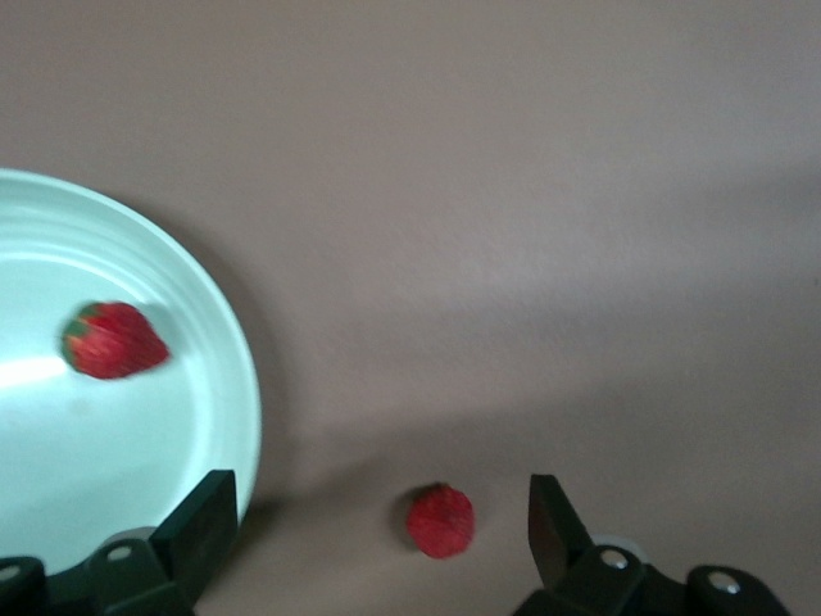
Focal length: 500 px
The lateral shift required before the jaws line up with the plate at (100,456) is 12.2 centimetres to the left.
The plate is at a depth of 20.8 centimetres.
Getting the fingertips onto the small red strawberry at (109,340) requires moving 10.4 centimetres to the left, 5.0 centimetres up and 2.6 centimetres forward.
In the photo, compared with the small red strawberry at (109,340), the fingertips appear lower.
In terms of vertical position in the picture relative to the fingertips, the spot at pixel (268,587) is further down.
